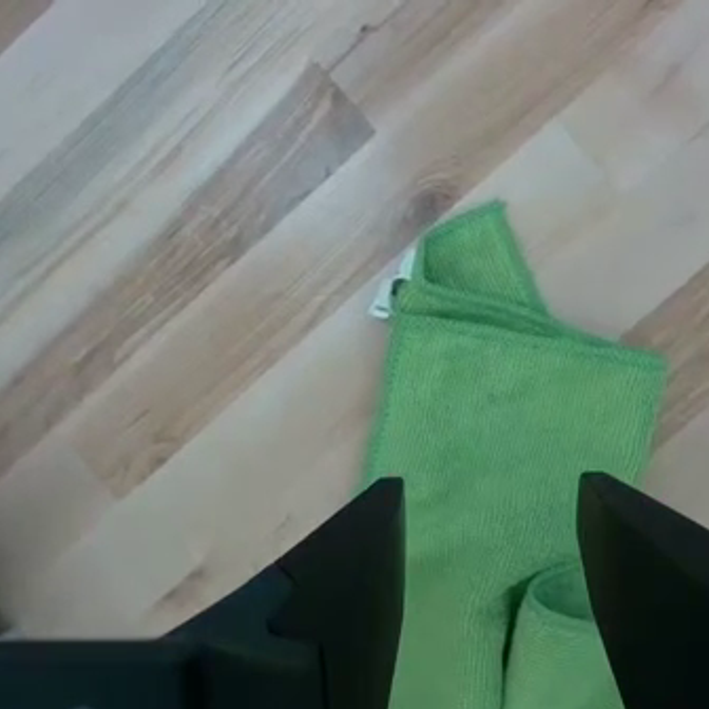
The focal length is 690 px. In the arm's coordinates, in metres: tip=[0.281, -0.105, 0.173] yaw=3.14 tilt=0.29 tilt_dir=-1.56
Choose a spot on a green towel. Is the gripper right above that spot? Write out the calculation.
Green towel: pixel (518, 401)
Going straight down, the gripper lands at: (452, 408)
Gap right in the image: about 0.026 m
Gap up in the image: about 0.003 m
Image right, in the arm's axes = (cos(yaw), sin(yaw)) = (cos(3.14), sin(3.14)) = (-1.000, 0.002)
Image up, in the arm's axes = (-sin(yaw), cos(yaw)) = (-0.002, -1.000)
Move = gap right * image right + gap up * image up = 0.026 * (-1.000, 0.002) + 0.003 * (-0.002, -1.000) = (-0.026, -0.003) m
Target = tip + move = (0.281, -0.105) + (-0.026, -0.003) = (0.255, -0.108) m
Distance to move = sqrt((-0.026)^2 + (-0.003)^2) = 0.026 m
Lined up (within 0.02 m)? 0.026 >= 0.02, so no
